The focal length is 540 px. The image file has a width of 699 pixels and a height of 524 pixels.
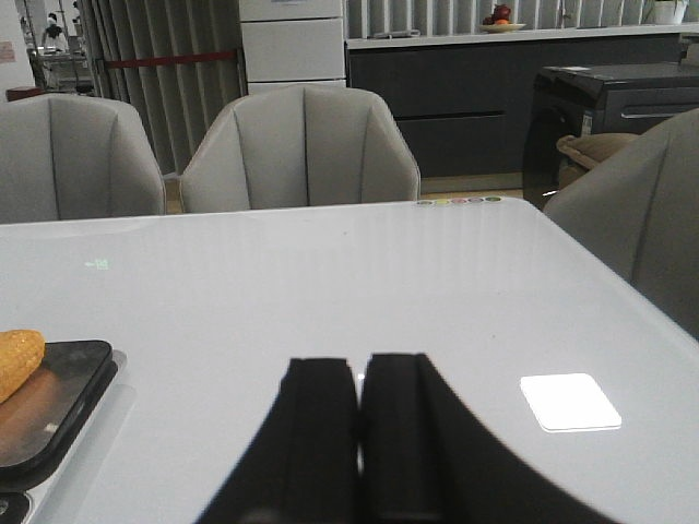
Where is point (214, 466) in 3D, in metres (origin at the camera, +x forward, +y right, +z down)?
(0.363, -0.088, 0.146)

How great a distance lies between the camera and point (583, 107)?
1676mm

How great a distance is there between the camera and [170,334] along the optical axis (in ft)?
1.718

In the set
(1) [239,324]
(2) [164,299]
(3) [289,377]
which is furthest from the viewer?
(2) [164,299]

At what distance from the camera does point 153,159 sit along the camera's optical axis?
1071 millimetres

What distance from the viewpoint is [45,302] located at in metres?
0.603

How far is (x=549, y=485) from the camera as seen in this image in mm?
72

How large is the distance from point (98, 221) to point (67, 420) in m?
0.569

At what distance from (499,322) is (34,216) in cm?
101.4

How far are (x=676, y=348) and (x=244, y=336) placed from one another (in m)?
0.383

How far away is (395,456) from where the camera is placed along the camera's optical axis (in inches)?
3.40

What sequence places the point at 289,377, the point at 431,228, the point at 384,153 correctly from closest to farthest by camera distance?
1. the point at 289,377
2. the point at 431,228
3. the point at 384,153

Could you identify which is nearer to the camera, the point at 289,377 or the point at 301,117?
the point at 289,377

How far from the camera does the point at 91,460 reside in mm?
372

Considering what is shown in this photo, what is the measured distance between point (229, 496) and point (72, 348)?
0.420 metres

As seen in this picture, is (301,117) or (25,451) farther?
(301,117)

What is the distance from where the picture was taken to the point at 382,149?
105.6 cm

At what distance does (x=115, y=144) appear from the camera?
3.562 ft

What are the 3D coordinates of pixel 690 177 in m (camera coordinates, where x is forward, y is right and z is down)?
(0.692, 0.439, -0.092)

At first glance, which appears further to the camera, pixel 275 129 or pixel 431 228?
pixel 275 129

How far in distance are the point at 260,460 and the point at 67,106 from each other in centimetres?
123.3

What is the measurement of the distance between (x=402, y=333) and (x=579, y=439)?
18.0cm

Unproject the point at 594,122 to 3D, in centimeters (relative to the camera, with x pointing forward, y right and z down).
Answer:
(160.2, 73.4, -37.4)
